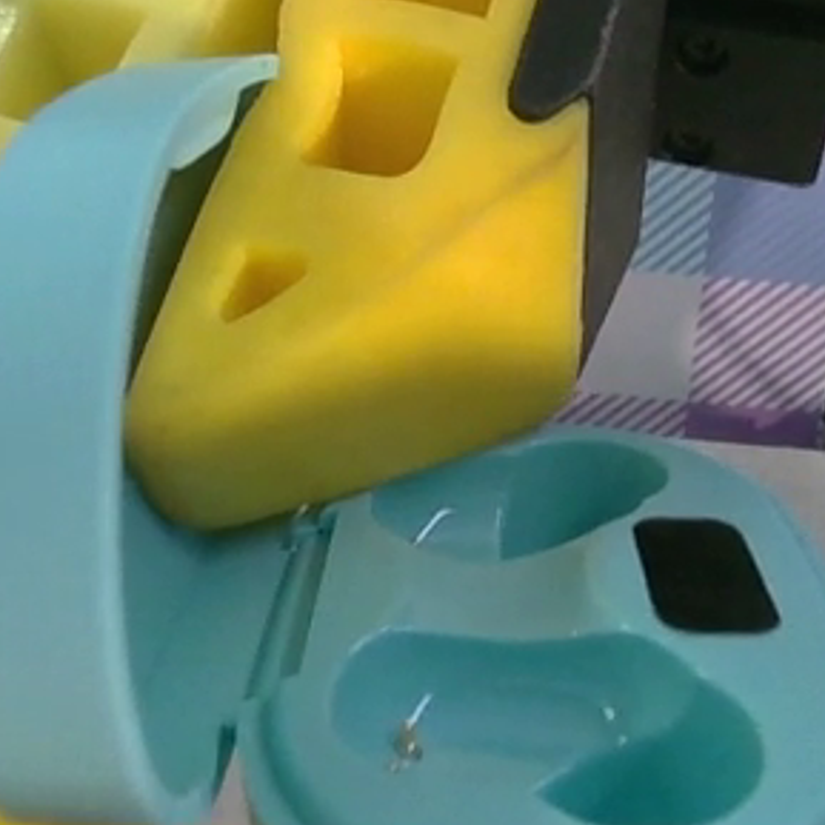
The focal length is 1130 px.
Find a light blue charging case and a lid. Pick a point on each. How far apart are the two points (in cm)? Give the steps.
Light blue charging case: pixel (549, 689), depth: about 6.8 cm
Lid: pixel (92, 626), depth: about 5.0 cm
Difference in the image plane: about 2.3 cm
Depth difference = 6.8 - 5.0 = 1.8 cm
Total distance = sqrt(difference in the image plane^2 + depth difference^2) = sqrt(2.3^2 + 1.8^2) = 2.9 cm
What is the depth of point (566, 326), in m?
0.084
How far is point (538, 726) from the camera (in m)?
0.066
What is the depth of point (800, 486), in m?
0.627
